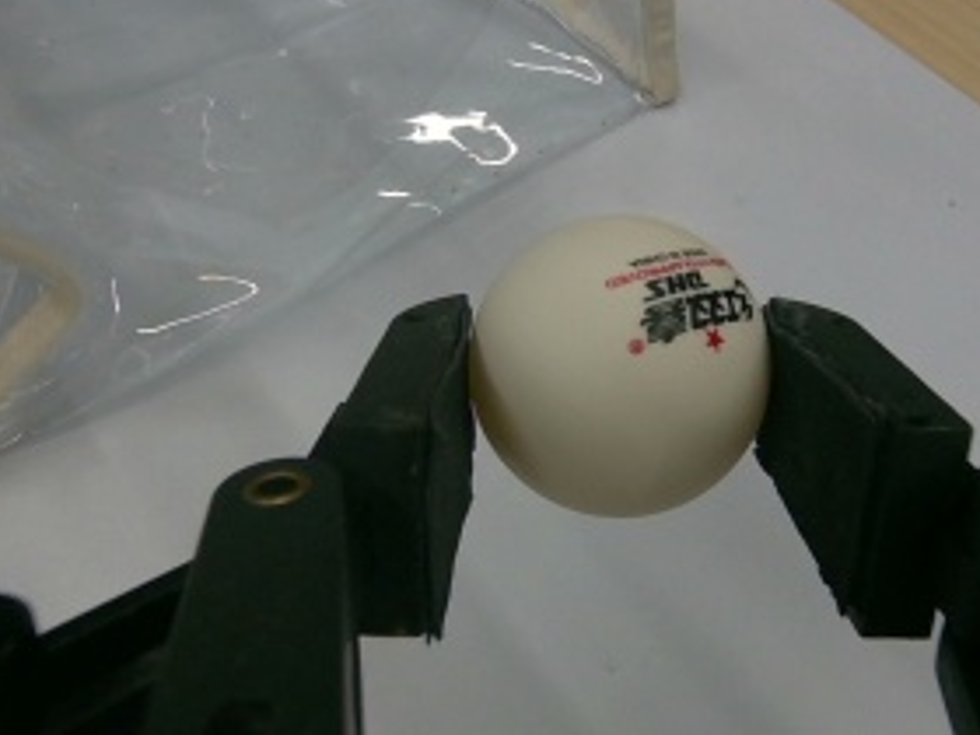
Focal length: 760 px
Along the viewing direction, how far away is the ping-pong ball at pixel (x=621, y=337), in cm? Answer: 7.7 cm
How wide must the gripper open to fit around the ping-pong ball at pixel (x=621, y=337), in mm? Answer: 33 mm
